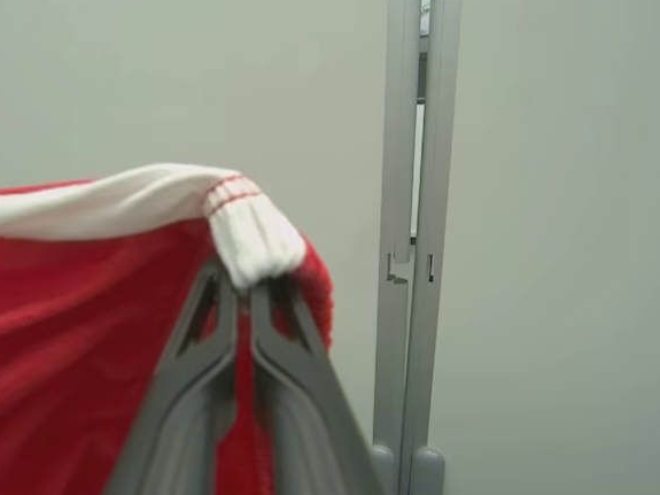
(1) Estimate depth: the point at x=427, y=440. Report lengths in mm. Return JSON.
Solution: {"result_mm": 712}
(2) Work out how far the point at x=122, y=43 is from the camera's viewpoint. Report lengths in mm. Return JSON.
Solution: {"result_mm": 652}
(3) how far is it the point at x=552, y=288 to the point at x=29, y=99
Report lengths in mm. Return JSON.
Solution: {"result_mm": 675}
(4) Are the camera and the point at x=388, y=199 less than 300mm apart? Return JSON.
Solution: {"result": false}
(5) which of the point at x=541, y=479 and the point at x=453, y=20 does the camera see from farther away
Return JSON.
Solution: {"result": "point at x=541, y=479"}
(6) Estimate the distance from the camera to the point at x=552, y=288. Report lengths in mm. Return JSON.
Solution: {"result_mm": 627}
(7) depth from camera for the point at x=29, y=99
Report lengths in mm. Return JSON.
Solution: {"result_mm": 697}
